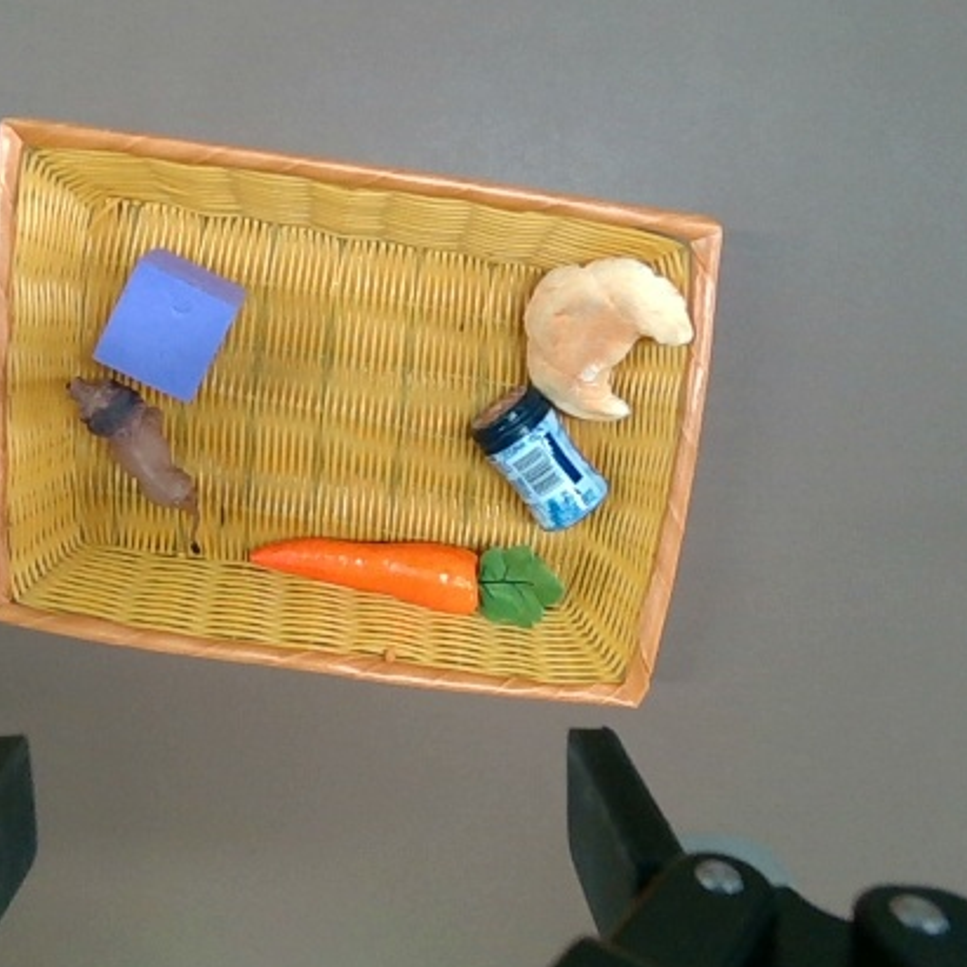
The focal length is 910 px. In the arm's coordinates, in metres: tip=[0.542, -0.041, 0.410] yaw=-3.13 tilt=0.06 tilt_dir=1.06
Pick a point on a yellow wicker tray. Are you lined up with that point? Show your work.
Yellow wicker tray: at (387, 278)
Spot straight below the gripper: (357, 402)
Gap right in the picture ≈ 0.019 m
Gap up in the picture ≈ 0.076 m
Picture right, in the arm's axes = (cos(yaw), sin(yaw)) = (cos(-3.13), sin(-3.13)) = (-1.000, -0.012)
Picture up, in the arm's axes = (-sin(yaw), cos(yaw)) = (0.012, -1.000)
Move = gap right × picture right + gap up × picture up = 0.019 × (-1.000, -0.012) + 0.076 × (0.012, -1.000) = (-0.018, -0.076) m
New position = tip + move = (0.542, -0.041) + (-0.018, -0.076) = (0.524, -0.117) m
Distance to move = √((-0.018)² + (-0.076)²) = 0.078 m
Lined up (within 0.02 m)? 0.078 ≥ 0.02, so no
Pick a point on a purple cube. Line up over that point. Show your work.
Purple cube: at (177, 309)
Spot straight below the gripper: (357, 402)
Gap right in the picture ≈ -0.095 m
Gap up in the picture ≈ 0.062 m
Picture right, in the arm's axes = (cos(yaw), sin(yaw)) = (cos(-3.13), sin(-3.13)) = (-1.000, -0.012)
Picture up, in the arm's axes = (-sin(yaw), cos(yaw)) = (0.012, -1.000)
Move = gap right × picture right + gap up × picture up = -0.095 × (-1.000, -0.012) + 0.062 × (0.012, -1.000) = (0.096, -0.061) m
New position = tip + move = (0.542, -0.041) + (0.096, -0.061) = (0.638, -0.102) m
Distance to move = √(0.096² + (-0.061)²) = 0.114 m
Lined up before the move (within 0.02 m)? 0.114 ≥ 0.02, so no
